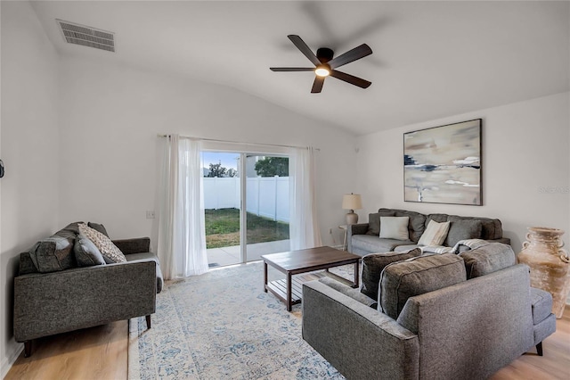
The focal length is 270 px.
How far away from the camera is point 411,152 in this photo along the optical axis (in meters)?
4.73

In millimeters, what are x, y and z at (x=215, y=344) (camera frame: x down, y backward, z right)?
(1340, -2336, -606)

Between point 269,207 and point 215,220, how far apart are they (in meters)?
1.03

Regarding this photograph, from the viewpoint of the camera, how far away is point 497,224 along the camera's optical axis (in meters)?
3.50

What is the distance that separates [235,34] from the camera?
116 inches

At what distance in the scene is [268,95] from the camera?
4668 mm

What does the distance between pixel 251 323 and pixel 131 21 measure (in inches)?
131

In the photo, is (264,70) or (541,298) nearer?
(541,298)

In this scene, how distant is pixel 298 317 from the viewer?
2814 millimetres

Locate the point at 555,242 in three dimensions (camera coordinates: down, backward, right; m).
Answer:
(0.53, -2.74, 2.75)

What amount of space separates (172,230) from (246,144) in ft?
6.08

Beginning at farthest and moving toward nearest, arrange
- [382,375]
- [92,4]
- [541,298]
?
[92,4] → [541,298] → [382,375]

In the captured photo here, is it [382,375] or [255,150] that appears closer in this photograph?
[382,375]

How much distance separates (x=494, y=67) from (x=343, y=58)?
175cm

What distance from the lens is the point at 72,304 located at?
2.21 metres

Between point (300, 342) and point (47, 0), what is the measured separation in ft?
12.6

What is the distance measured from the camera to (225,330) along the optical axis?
101 inches

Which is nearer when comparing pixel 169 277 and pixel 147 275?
pixel 147 275

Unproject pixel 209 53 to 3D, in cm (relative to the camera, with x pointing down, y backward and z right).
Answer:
(-174, -346, -97)

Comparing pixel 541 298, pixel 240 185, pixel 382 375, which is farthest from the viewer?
pixel 240 185

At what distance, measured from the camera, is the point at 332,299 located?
1.73m

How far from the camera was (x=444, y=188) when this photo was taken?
426cm

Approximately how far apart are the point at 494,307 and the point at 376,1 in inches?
96.2
